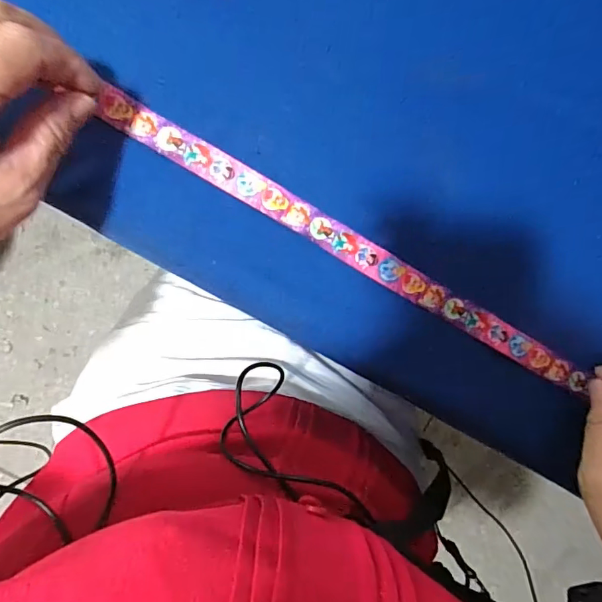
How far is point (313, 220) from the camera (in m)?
0.302
